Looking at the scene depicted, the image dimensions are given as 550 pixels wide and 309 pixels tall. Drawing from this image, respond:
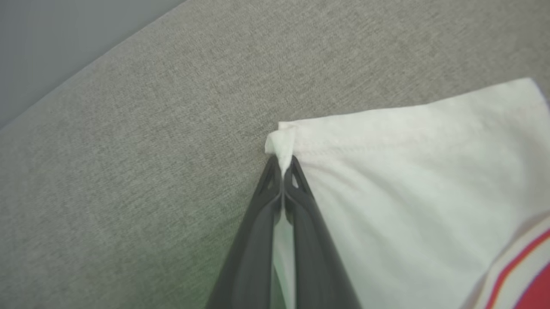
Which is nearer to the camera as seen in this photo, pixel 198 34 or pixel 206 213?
pixel 206 213

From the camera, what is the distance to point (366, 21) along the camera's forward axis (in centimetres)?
10.1

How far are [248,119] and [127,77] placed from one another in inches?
2.71

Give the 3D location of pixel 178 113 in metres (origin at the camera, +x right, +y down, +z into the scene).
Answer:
(-0.045, -0.015, 0.097)

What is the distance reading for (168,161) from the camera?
0.09 meters

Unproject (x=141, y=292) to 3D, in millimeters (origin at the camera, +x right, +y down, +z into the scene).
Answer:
(-54, 60, 82)

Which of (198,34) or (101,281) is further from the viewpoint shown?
(198,34)

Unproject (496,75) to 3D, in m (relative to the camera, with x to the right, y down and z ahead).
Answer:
(0.103, -0.033, 0.092)

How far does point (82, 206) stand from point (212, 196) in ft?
0.20

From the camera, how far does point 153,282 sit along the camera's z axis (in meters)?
0.08

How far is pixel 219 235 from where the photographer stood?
0.09 m

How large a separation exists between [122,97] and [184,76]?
3.3 cm

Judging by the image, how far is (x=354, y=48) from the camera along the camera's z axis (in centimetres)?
9.8

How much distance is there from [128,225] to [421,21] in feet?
0.54

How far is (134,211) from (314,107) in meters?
0.09

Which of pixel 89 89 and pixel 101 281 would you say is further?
pixel 89 89

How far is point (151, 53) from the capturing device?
0.353 feet

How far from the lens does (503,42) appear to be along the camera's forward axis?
3.75 inches

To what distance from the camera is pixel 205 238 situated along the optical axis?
0.09 metres

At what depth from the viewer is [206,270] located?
82 mm

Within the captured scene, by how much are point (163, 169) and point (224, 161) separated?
0.091ft
